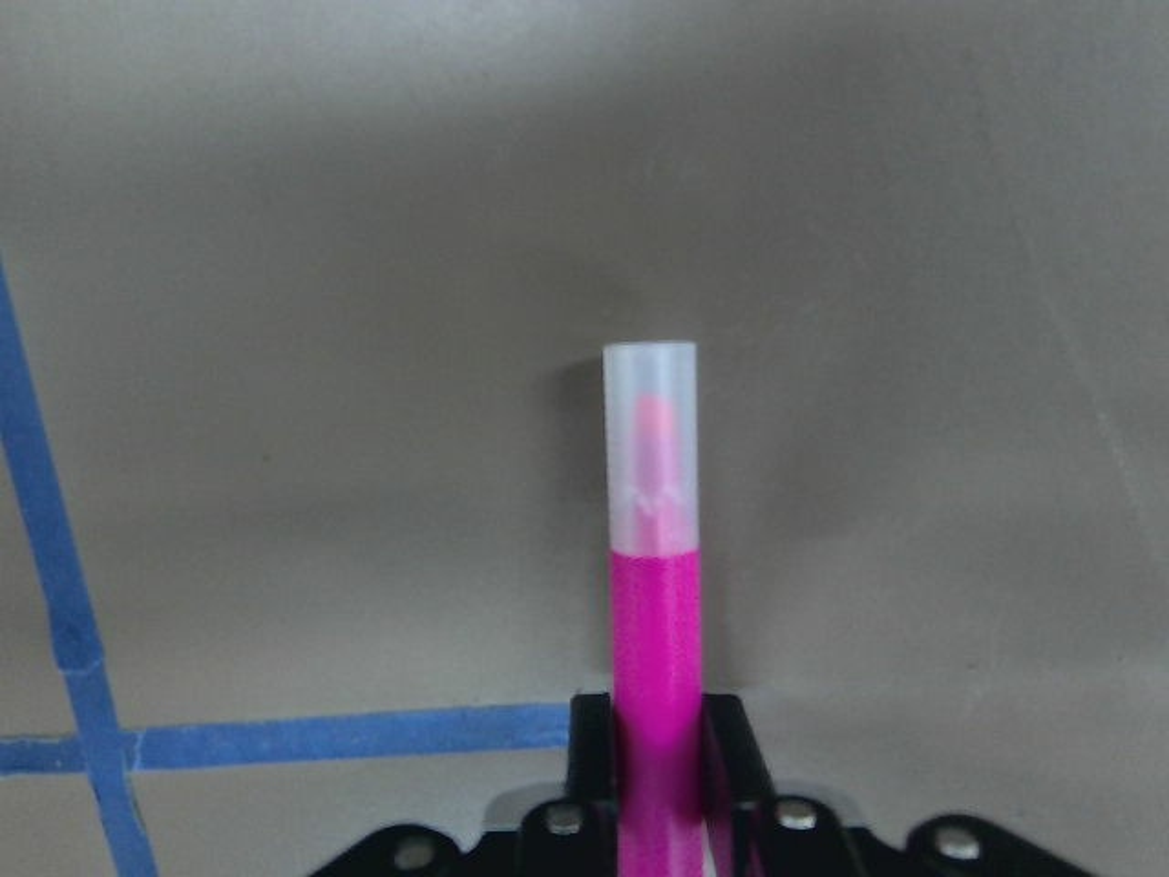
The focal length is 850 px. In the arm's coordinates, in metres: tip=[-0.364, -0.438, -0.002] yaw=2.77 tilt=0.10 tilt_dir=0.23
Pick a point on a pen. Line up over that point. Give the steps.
Pen: at (651, 424)
Going straight down, the gripper lands at: (655, 745)
Gap right in the picture ≈ 0.000 m
Gap up in the picture ≈ 0.062 m
Picture right, in the arm's axes = (cos(yaw), sin(yaw)) = (cos(2.77), sin(2.77)) = (-0.932, 0.363)
Picture up, in the arm's axes = (-sin(yaw), cos(yaw)) = (-0.363, -0.932)
Move = gap right × picture right + gap up × picture up = 0.000 × (-0.932, 0.363) + 0.062 × (-0.363, -0.932) = (-0.023, -0.058) m
Goal = tip + move = (-0.364, -0.438) + (-0.023, -0.058) = (-0.387, -0.496) m
Distance to move = √((-0.023)² + (-0.058)²) = 0.062 m
Lined up before moving (within 0.02 m)? 0.062 ≥ 0.02, so no
